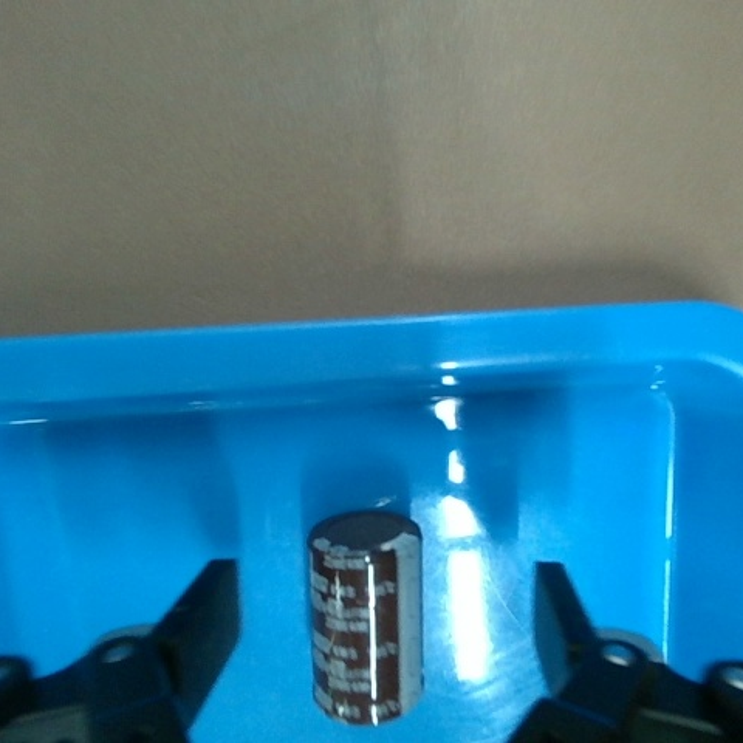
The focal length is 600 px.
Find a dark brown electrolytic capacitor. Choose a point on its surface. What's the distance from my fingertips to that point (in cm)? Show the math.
Where the fingertips would meet: at (385, 605), depth ~ 16.4 cm
Dark brown electrolytic capacitor: at (364, 615), depth ~ 14.1 cm
Forward = object depth - fingertip depth = 14.1 - 16.4 = -2.3 cm
Right of the fingertips ~ -0.3 cm
Down from the fingertips ~ -0.6 cm
Straight-line distance = sqrt(forward**2 + right**2 + down**2) = sqrt((-2.3)**2 + (-0.3)**2 + (-0.6)**2) = 2.4 cm
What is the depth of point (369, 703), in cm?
14.5
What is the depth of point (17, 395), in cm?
12.5
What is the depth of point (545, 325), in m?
0.132
